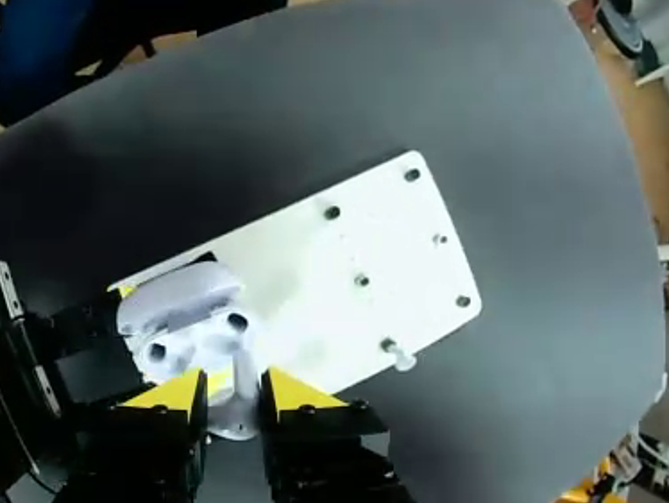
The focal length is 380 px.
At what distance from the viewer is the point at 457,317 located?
33.3 cm

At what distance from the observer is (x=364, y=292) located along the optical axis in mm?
315

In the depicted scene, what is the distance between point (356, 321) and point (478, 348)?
13.3 cm

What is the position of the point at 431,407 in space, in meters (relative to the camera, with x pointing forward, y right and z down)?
(0.334, 0.099, 0.146)

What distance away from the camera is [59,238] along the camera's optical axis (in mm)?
268

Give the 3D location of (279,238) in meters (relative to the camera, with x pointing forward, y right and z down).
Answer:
(0.302, -0.044, -0.010)

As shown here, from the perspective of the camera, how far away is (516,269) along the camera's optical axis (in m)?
0.356

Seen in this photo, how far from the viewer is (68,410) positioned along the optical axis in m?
0.138

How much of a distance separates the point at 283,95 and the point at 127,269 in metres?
0.203

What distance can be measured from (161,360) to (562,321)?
0.409 meters

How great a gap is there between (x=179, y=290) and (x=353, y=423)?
0.236 feet

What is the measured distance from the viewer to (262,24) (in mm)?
311

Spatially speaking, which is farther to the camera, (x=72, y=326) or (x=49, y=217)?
(x=49, y=217)

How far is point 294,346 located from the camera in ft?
0.991

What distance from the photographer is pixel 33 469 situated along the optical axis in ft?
0.374

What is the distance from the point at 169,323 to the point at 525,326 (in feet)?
1.157

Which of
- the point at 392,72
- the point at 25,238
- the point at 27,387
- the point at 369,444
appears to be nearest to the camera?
the point at 369,444

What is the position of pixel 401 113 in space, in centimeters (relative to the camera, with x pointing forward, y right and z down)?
(33.4, 6.7, -12.6)

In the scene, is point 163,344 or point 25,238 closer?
point 163,344

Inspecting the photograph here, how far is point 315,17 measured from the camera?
12.66 inches

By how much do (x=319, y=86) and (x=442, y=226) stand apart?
0.543 feet

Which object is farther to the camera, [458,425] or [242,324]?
[458,425]

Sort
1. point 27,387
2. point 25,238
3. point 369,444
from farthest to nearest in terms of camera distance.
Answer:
point 25,238, point 27,387, point 369,444
